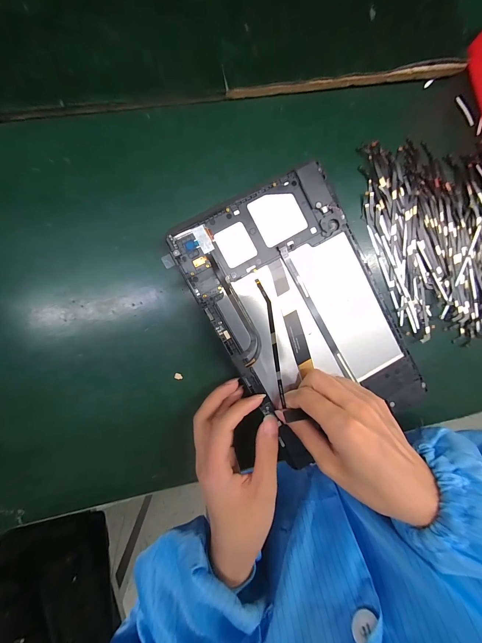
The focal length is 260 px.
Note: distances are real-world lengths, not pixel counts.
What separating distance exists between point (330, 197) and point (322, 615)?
12.97 inches

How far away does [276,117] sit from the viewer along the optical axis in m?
0.25

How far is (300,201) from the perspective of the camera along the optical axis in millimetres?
231

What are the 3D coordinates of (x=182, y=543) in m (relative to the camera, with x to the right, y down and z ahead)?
(-0.052, 0.198, 0.235)

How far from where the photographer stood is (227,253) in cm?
22.7

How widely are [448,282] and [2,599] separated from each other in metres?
0.62

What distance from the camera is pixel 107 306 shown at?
0.24m

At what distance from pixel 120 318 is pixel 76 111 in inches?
6.96

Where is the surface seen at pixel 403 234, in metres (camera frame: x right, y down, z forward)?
(0.165, -0.088, 0.267)

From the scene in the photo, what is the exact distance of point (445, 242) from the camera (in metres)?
0.27

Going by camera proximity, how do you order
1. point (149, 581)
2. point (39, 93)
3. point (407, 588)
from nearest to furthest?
point (407, 588) < point (39, 93) < point (149, 581)

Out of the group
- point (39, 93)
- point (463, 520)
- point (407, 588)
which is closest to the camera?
point (463, 520)

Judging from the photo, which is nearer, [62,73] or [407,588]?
[407,588]

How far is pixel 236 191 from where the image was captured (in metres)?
0.25

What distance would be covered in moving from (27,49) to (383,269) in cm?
36.9

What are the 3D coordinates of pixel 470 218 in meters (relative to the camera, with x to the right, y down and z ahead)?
(0.237, -0.106, 0.272)

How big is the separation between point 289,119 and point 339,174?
6.9 cm

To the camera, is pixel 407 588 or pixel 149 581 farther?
pixel 149 581

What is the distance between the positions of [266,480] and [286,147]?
297 millimetres

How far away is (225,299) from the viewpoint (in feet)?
0.75

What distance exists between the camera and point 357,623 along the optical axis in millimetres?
184

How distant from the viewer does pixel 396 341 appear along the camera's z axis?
9.80 inches

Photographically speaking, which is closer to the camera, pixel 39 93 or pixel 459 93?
pixel 39 93
